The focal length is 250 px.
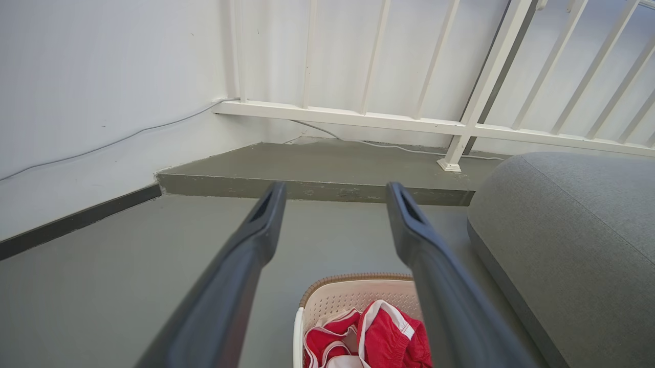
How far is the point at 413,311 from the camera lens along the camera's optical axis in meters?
0.493

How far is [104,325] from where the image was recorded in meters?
0.451

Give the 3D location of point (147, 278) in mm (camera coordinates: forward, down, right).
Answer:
(541, 227, -395)

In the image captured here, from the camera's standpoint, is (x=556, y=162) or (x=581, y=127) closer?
(x=556, y=162)

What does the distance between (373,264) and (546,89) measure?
0.885 metres

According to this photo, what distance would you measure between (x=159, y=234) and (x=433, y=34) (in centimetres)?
97.7

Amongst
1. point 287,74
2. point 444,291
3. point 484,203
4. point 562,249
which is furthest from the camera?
point 287,74

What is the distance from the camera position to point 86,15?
17.78 inches

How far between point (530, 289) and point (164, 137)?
94.1 centimetres

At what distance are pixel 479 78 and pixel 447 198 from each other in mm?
450

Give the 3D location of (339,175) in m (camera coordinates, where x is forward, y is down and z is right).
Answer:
(0.844, -0.004, 0.046)

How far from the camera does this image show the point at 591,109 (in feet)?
2.957

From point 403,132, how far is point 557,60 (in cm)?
54.3

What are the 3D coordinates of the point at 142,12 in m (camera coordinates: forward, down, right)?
(0.516, -0.354, -0.395)

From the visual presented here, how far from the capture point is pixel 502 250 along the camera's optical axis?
0.555 meters

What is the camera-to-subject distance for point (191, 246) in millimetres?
625

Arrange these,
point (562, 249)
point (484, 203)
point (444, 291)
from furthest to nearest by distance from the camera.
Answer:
1. point (484, 203)
2. point (562, 249)
3. point (444, 291)

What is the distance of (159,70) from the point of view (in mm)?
597

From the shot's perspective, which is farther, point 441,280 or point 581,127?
point 581,127

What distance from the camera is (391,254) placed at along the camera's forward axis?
26.68 inches

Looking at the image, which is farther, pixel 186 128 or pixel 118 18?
pixel 186 128

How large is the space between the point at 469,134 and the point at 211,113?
0.878 meters

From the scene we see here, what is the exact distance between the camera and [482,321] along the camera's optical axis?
0.179 feet
